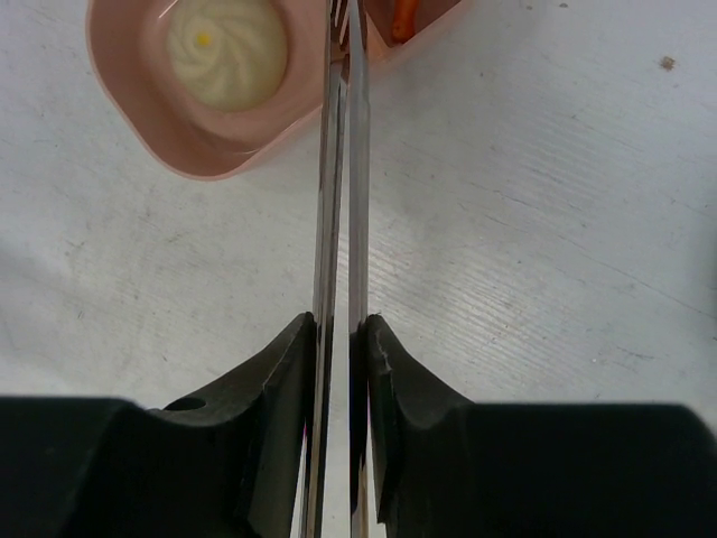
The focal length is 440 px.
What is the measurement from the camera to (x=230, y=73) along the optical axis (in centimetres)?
20.1

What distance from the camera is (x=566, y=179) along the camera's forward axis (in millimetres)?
225

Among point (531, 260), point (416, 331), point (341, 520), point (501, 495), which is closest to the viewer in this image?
point (501, 495)

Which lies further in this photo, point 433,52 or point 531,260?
point 531,260

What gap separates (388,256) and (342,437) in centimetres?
13.5

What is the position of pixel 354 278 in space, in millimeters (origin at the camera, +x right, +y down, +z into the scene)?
(-3, 2, 264)

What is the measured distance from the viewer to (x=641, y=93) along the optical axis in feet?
0.679

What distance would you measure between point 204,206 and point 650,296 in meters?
0.258

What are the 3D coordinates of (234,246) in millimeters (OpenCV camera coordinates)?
(-76, -18, 268)

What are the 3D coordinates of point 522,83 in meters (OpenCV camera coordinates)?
(0.081, -0.094, 0.214)

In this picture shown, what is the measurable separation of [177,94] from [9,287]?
19.6 cm

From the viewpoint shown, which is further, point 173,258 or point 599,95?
point 173,258

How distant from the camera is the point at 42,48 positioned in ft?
0.814

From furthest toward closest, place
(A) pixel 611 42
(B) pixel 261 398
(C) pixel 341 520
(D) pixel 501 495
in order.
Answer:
(C) pixel 341 520, (A) pixel 611 42, (B) pixel 261 398, (D) pixel 501 495

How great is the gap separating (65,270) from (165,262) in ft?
0.252

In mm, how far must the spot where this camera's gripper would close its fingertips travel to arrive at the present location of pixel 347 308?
124

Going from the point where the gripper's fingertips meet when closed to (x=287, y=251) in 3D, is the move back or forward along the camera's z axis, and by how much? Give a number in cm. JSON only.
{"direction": "forward", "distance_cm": 11.4}

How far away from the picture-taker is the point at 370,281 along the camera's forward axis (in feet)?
0.857

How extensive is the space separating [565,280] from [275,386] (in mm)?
203

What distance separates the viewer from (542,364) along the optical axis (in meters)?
0.260

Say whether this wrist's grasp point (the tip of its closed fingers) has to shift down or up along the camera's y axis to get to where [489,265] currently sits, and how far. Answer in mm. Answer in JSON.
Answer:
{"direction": "up", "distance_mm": 22}

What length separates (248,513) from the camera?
0.072 m

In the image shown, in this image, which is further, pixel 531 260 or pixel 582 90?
pixel 531 260

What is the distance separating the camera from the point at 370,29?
0.704 feet

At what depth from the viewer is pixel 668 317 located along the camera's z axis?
23.9cm

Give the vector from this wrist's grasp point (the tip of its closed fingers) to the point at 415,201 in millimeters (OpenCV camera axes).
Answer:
(37, -57, 92)

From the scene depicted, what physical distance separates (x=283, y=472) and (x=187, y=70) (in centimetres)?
18.7
